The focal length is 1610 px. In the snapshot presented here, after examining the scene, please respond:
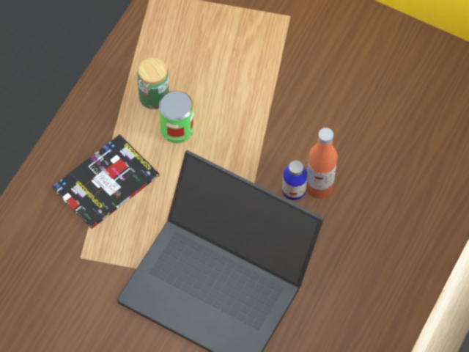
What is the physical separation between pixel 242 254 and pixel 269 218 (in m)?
0.128

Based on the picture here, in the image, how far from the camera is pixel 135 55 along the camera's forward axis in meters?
3.657

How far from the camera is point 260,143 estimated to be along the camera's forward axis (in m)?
3.555

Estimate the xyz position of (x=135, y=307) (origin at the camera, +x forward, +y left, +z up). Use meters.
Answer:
(3.356, 0.207, -0.274)

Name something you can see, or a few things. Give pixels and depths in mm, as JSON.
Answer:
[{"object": "jar", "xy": [152, 82], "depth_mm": 3488}, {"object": "laptop", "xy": [223, 260], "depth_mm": 3407}]

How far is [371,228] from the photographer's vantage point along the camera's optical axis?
3463 mm

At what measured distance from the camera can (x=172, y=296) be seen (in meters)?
3.368

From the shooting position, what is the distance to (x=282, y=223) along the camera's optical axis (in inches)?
130.29

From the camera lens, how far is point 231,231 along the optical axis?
3.382 metres

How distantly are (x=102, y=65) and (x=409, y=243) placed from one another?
803 mm

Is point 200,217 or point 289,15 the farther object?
point 289,15

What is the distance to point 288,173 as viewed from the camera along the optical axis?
3422 millimetres

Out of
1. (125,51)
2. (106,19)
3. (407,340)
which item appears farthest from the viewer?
(106,19)

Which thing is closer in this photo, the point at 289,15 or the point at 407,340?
the point at 407,340

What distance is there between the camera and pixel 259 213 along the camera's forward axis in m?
3.322

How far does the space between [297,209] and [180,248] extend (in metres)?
0.295

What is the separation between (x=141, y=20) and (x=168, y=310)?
0.731m

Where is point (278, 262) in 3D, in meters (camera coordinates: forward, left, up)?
(3.370, -0.091, -0.182)
